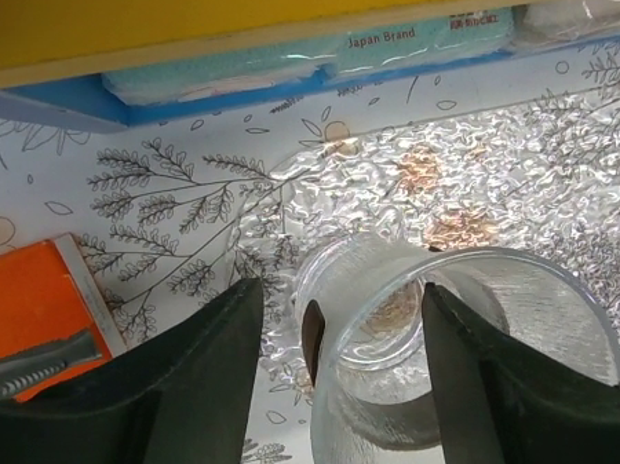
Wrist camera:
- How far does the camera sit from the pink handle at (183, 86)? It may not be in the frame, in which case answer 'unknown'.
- unknown
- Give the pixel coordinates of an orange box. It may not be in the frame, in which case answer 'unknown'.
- (7, 322)
